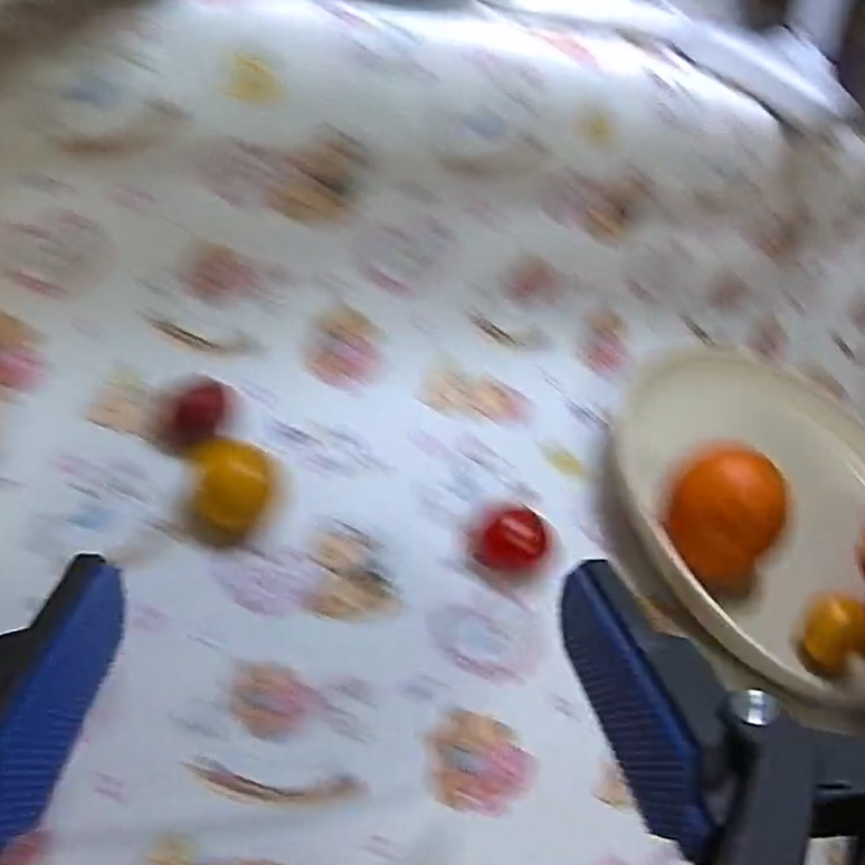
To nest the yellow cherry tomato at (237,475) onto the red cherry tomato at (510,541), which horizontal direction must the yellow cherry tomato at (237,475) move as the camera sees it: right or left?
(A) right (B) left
(A)
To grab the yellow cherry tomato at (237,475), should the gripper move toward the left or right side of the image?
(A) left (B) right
(A)
